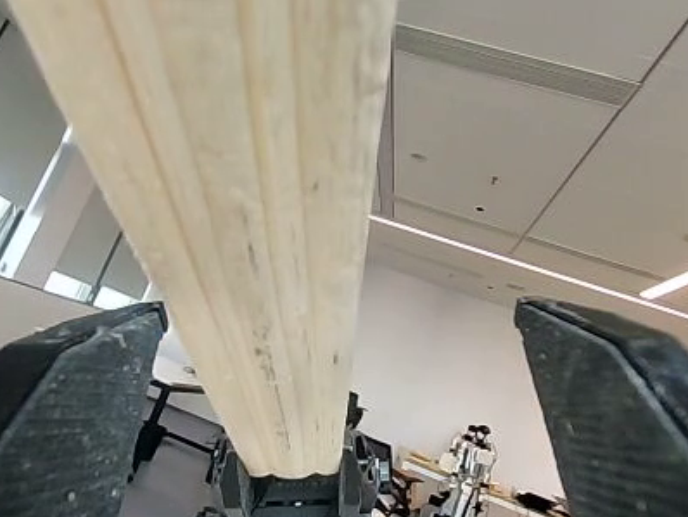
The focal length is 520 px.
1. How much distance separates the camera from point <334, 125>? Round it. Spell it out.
seven centimetres
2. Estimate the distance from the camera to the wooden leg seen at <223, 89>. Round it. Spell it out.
seven centimetres
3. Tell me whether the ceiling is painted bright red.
No, it isn't.
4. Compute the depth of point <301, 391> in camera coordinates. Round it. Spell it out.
thirteen centimetres
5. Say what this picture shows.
A long, pale wooden piece extends between two dark gripper fingers toward another dark gripper, in a room with white walls, windows and a white robot in the background.
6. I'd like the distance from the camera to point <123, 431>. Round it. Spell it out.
eight centimetres
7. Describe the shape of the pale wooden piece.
It is a long, straight bar with grooves running along its length.
